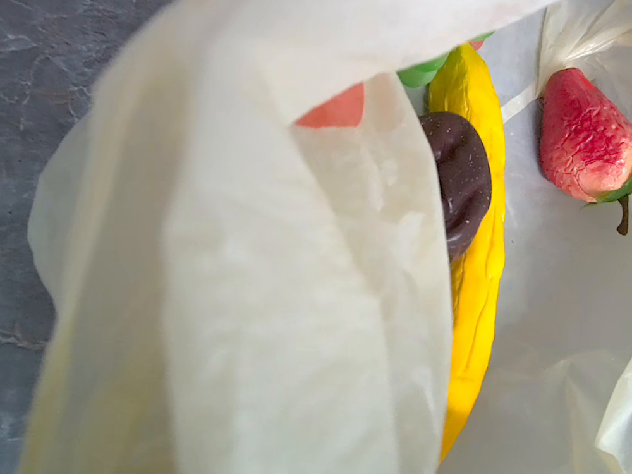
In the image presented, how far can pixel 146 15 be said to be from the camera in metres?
0.144

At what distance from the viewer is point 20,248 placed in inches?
5.15

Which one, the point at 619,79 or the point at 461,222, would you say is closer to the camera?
the point at 461,222

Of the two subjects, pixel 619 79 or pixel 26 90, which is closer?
pixel 26 90

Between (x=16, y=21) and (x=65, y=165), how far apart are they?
42 millimetres

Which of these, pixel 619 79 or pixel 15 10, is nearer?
pixel 15 10

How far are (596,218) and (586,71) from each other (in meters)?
0.087

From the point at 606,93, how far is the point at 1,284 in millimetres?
290

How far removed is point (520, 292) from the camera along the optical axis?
224 millimetres

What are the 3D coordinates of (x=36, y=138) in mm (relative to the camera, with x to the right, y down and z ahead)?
(-82, -28, 132)

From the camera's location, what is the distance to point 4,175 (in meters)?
0.129

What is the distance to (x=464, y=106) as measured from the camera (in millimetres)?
173

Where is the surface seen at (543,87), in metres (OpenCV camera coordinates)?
(0.137, -0.084, 0.236)

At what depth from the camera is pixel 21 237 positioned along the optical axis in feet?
0.429

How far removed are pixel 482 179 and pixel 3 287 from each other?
158mm

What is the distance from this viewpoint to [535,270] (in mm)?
231

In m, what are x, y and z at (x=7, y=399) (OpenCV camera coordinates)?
(-0.083, 0.040, 0.131)

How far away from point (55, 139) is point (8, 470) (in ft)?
0.281

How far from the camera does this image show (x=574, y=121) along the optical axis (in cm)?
21.3

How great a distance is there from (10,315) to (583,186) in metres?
0.252

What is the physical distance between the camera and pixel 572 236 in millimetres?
247
